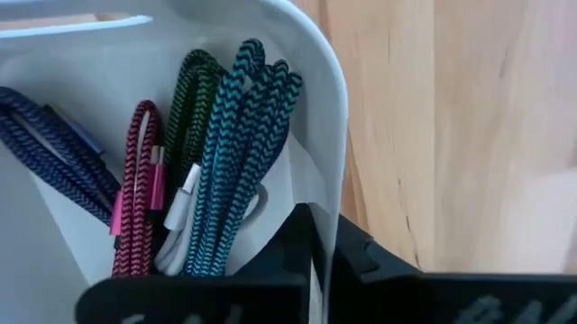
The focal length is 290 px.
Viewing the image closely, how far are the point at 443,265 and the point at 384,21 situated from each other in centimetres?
15.8

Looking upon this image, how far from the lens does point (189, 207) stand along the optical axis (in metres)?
0.116

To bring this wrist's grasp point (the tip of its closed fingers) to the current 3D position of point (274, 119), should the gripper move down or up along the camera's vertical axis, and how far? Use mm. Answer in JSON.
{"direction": "up", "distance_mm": 35}

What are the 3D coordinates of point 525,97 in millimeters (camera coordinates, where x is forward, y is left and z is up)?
(149, -123, 34)

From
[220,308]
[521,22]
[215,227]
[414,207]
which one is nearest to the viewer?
[220,308]

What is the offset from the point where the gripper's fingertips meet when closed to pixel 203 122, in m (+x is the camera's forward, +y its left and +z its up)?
(0.005, 0.043, 0.035)

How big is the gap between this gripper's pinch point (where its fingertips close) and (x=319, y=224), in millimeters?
23

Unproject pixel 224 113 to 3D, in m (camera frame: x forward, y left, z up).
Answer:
(0.100, 0.021, 0.017)

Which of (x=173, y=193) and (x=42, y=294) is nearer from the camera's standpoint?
(x=173, y=193)

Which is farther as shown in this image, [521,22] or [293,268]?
[521,22]

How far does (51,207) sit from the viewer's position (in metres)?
0.141

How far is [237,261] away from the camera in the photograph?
0.159 metres

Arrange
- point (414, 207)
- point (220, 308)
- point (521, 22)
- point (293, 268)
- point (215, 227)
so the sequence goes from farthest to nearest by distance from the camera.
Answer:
point (414, 207) → point (521, 22) → point (215, 227) → point (293, 268) → point (220, 308)

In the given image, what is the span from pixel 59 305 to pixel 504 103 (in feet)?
0.833

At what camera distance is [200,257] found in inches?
4.59

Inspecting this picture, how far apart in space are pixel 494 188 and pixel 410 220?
0.053 metres

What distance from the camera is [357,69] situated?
13.4cm

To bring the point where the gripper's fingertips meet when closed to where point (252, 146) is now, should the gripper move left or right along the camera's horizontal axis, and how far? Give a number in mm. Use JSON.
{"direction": "left", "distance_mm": 23}

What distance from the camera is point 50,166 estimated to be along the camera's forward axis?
0.397 feet

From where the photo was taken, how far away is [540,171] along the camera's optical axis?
6.68 inches

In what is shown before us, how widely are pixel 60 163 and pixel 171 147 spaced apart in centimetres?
4.9

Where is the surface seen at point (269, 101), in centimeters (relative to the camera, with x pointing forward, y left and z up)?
(10.5, 0.6, 2.3)

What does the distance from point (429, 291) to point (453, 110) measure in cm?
13.7

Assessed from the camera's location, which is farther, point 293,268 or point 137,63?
point 137,63

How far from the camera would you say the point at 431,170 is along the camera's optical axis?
0.161 m

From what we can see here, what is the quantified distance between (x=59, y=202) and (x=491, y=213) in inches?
9.44

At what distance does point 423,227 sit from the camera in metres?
0.177
